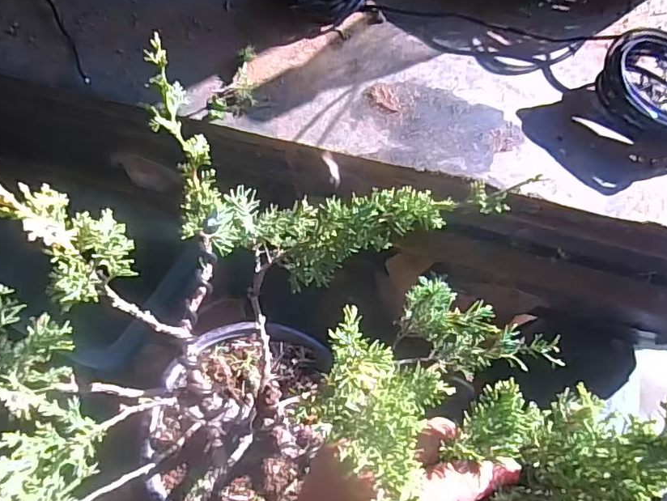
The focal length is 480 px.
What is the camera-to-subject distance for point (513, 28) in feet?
1.136

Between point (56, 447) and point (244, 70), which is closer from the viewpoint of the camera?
point (56, 447)

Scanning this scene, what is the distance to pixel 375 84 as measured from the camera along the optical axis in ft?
1.104

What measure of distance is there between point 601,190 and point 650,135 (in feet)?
0.169

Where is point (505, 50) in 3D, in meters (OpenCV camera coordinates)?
(0.124, -0.144, 0.344)

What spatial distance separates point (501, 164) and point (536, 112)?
4.8 centimetres

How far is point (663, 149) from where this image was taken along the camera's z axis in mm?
313

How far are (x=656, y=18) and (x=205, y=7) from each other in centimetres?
33.0

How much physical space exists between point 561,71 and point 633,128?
0.063 m

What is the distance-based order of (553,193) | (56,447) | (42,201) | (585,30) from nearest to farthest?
(42,201) < (56,447) < (553,193) < (585,30)

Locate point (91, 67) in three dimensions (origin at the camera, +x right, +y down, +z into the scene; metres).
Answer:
(-0.169, -0.128, 0.341)

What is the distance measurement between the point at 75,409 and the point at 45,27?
0.927ft

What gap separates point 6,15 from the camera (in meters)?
0.356

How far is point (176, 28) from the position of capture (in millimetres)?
353

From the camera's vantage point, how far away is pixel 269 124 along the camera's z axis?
330 millimetres

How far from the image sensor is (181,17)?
356mm

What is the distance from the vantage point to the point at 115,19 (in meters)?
0.355

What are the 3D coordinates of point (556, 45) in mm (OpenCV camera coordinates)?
(161, -147, 342)

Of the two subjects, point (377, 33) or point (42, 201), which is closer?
point (42, 201)

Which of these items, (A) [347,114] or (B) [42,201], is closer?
(B) [42,201]

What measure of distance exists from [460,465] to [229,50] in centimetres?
30.4

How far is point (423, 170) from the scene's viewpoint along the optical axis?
31.6 cm

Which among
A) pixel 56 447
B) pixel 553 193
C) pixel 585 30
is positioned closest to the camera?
pixel 56 447
